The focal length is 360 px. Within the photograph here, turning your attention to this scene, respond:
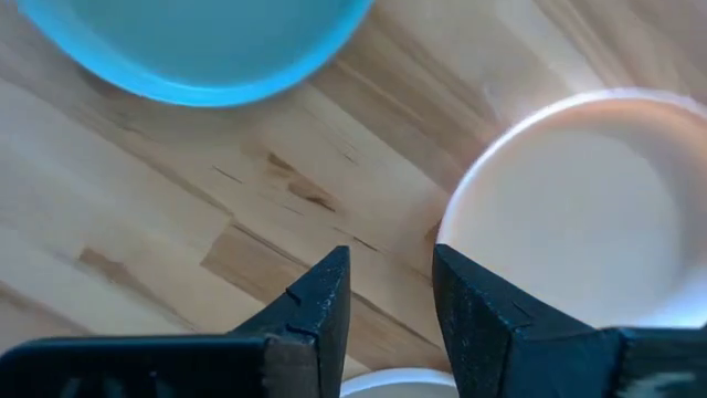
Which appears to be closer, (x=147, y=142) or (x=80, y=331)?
(x=147, y=142)

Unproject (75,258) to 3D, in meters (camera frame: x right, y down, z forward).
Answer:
(-0.181, 0.037, 0.226)

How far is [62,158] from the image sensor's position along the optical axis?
207 millimetres

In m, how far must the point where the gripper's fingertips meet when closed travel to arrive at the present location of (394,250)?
0.120

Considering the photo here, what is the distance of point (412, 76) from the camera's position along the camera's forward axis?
0.197 m

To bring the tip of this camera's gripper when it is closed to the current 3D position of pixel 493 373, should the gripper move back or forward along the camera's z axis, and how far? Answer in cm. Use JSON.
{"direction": "back", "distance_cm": 4.1}

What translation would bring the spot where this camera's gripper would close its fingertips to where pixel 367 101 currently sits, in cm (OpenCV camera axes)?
(-0.6, -7.4, 9.1)

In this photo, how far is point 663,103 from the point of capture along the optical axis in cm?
20.3

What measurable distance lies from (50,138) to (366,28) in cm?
19.0

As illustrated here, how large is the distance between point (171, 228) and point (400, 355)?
0.175m

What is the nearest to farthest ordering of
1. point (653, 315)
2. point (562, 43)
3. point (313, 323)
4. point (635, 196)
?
point (313, 323) → point (562, 43) → point (635, 196) → point (653, 315)

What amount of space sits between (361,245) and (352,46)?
0.116 meters

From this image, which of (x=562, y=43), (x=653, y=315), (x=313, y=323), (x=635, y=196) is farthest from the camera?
(x=653, y=315)

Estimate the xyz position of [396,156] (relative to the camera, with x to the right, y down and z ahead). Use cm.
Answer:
(2.1, -2.5, 21.0)

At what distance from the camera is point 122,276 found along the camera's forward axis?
0.231 metres

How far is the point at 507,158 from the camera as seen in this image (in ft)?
0.681

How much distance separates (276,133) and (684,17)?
22.8cm

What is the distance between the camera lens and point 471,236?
22.0cm

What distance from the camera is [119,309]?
238mm

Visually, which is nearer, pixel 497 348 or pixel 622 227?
pixel 497 348

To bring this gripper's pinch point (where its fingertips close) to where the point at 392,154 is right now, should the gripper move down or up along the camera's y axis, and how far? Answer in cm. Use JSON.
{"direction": "up", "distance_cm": 4.5}

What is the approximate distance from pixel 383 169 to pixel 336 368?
149 mm

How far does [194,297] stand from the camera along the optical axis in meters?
0.236

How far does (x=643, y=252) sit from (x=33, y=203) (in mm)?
382

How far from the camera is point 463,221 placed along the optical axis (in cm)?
21.6

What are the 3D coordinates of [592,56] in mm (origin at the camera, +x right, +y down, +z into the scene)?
(128, -78, 195)
